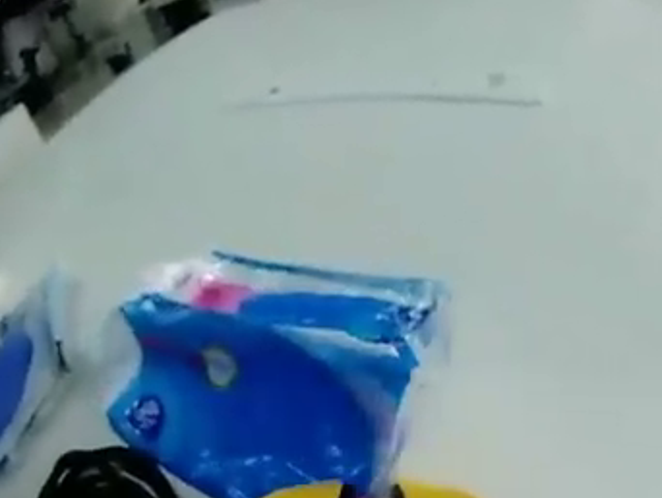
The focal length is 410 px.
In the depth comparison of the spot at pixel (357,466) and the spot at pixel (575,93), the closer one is the spot at pixel (357,466).
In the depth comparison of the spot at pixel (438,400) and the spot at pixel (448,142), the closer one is the spot at pixel (438,400).
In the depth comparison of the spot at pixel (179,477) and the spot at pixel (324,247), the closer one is the spot at pixel (179,477).
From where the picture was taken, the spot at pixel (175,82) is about 528 mm away.
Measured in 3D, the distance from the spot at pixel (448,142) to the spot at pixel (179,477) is 236 mm.
